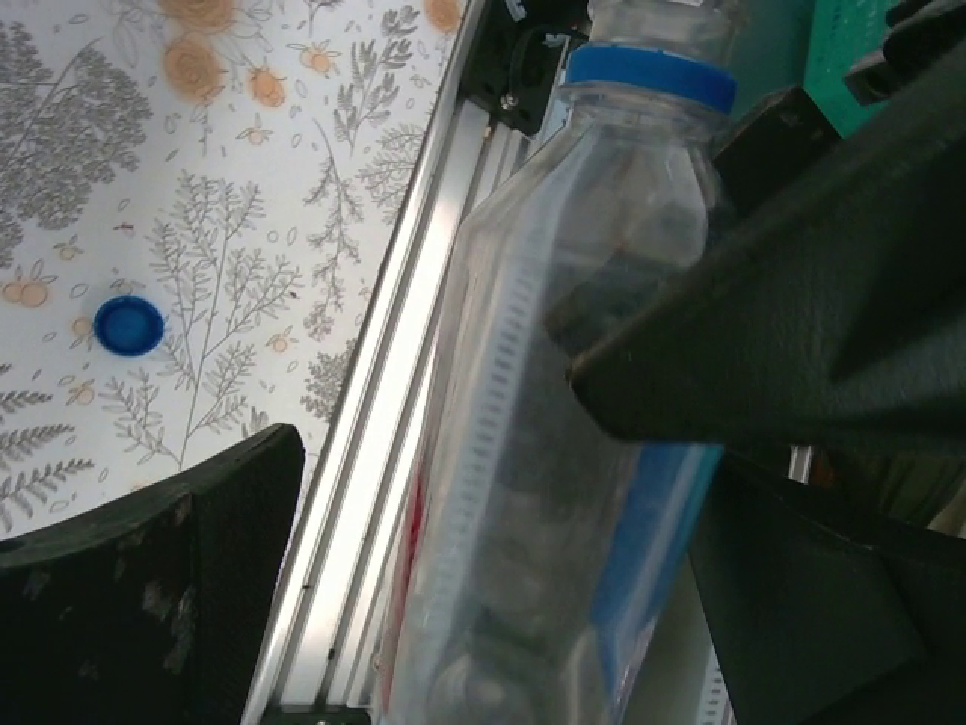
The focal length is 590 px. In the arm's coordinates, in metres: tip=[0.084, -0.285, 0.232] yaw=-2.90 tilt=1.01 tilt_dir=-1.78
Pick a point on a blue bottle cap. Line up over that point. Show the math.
Blue bottle cap: at (129, 323)
Where the gripper would land: (261, 397)
Error right in the picture ≈ -0.067 m
Error up in the picture ≈ 0.039 m
Picture right, in the arm's axes = (cos(yaw), sin(yaw)) = (cos(-2.90), sin(-2.90)) = (-0.971, -0.239)
Picture up, in the arm's axes = (-sin(yaw), cos(yaw)) = (0.239, -0.971)
Move = error right × picture right + error up × picture up = -0.067 × (-0.971, -0.239) + 0.039 × (0.239, -0.971) = (0.074, -0.022) m
New position = tip + move = (0.084, -0.285) + (0.074, -0.022) = (0.158, -0.307) m
Length of the move = √(0.074² + (-0.022)²) = 0.077 m
Lined up before the move (within 0.02 m)? 0.077 ≥ 0.02, so no
